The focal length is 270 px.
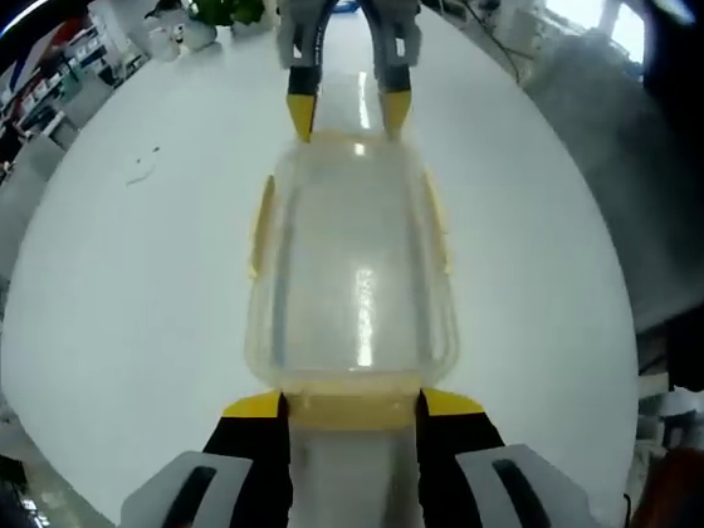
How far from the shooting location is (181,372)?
0.178m

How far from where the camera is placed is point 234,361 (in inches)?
7.17

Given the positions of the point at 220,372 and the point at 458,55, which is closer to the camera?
the point at 220,372

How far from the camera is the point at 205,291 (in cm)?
20.6

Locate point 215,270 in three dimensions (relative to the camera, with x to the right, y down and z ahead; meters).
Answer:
(-0.120, 0.006, 0.214)

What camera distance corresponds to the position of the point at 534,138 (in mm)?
272

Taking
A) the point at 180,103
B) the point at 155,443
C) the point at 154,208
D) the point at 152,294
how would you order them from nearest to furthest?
1. the point at 155,443
2. the point at 152,294
3. the point at 154,208
4. the point at 180,103

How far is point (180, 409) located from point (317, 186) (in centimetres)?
21.7

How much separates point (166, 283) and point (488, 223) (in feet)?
1.011

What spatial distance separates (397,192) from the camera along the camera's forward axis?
19.1 cm

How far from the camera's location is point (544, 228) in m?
0.215

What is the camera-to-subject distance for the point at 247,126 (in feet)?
0.969

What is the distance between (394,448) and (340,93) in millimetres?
397

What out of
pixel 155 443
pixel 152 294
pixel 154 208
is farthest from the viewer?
pixel 154 208

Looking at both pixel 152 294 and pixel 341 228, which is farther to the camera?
pixel 152 294

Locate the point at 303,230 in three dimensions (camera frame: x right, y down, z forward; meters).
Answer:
(-0.033, -0.022, 0.177)

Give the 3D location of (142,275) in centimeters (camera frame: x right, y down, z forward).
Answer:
(-21.9, 1.2, 21.6)

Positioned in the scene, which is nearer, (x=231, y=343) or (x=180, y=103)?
(x=231, y=343)

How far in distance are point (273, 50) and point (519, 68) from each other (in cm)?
50.2

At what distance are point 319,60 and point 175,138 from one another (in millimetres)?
296

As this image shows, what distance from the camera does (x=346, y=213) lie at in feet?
0.599

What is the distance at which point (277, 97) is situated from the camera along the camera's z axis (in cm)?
32.1

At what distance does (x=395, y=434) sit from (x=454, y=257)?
144 millimetres
